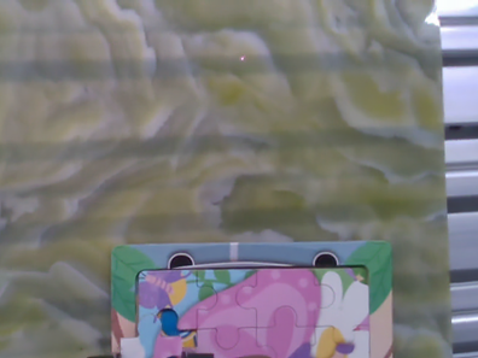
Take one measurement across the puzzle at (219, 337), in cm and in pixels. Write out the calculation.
Physical size ≈ 14.6 cm
Opposite edges: (114, 337), (391, 337)
Size in the image = 391 − 114 = 277 px
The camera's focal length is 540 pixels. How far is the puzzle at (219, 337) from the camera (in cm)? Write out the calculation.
Depth = focal length × physical size ÷ size in the image = 540 × 14.6 ÷ 277 = 28.5 cm
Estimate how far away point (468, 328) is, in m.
0.302
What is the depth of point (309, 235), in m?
0.288
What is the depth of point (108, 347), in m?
0.276
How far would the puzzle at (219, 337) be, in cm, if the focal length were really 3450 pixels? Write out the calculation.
Depth = focal length × physical size ÷ size in the image = 3450 × 14.6 ÷ 277 = 181.8 cm
